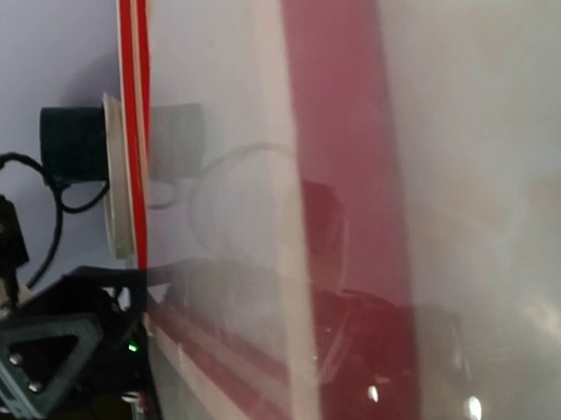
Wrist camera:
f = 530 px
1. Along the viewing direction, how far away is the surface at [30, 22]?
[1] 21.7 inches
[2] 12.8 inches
[1]
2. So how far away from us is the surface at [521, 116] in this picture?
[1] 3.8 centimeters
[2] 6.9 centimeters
[2]
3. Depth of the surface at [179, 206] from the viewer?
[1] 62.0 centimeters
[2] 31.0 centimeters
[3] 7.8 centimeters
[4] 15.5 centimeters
[2]
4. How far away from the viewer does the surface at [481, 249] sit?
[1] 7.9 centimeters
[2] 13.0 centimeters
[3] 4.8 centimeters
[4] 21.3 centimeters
[1]
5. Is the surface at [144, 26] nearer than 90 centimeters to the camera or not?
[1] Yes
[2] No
[1]
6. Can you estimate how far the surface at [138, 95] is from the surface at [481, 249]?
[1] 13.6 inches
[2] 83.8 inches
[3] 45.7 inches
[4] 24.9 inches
[1]
